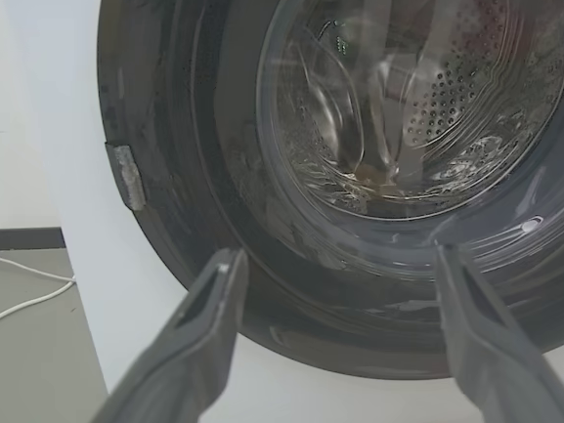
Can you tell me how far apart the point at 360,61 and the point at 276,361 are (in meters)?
0.30

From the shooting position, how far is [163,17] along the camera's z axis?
1.019 ft

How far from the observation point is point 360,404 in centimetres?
53.8

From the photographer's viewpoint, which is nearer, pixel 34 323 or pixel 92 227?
pixel 92 227

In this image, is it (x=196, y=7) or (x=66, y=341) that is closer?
(x=196, y=7)

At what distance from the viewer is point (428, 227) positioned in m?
0.46

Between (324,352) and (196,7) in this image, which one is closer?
(196,7)

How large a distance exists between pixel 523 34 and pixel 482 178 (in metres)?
0.14

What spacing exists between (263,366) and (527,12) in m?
0.41

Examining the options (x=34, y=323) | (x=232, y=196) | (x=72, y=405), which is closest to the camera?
(x=232, y=196)

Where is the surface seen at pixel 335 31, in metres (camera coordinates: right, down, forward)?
(0.042, -0.140, 0.375)

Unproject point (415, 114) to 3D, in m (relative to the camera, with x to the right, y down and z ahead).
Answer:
(0.120, -0.087, 0.422)

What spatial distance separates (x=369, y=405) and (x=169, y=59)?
42.4 cm

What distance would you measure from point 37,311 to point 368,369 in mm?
750

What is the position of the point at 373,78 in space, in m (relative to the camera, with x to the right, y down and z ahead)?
(0.078, -0.113, 0.403)

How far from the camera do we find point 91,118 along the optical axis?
14.28 inches

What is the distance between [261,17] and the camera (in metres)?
0.33

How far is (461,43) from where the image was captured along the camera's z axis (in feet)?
1.27

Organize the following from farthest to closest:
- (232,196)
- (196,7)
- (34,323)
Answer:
(34,323) → (232,196) → (196,7)

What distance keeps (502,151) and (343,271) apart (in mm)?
192

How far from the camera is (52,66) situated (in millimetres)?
346

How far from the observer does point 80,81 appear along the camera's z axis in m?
0.35

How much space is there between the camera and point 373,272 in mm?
433
